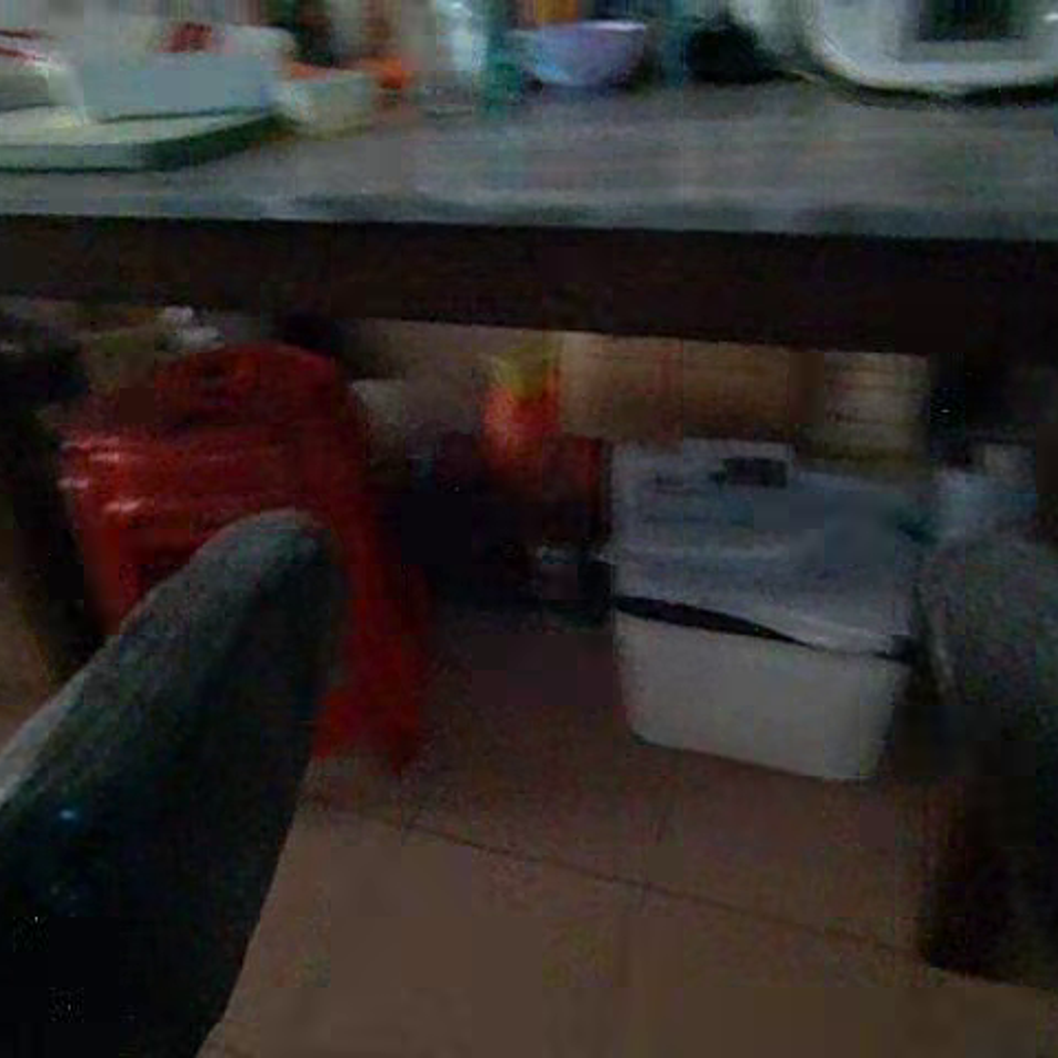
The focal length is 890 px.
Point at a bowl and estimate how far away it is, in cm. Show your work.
Pixel: (598, 54)
Edge pixels: (523, 55), (642, 55)
Span in pixels = 642 - 523 = 119 px
Physical span: about 12.9 cm
Distance = focal length * physical span / span in pixels = 890 * 12.9 / 119 = 96.5 cm
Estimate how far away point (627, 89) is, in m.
0.945
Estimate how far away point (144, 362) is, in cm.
135.4
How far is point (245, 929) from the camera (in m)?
0.077
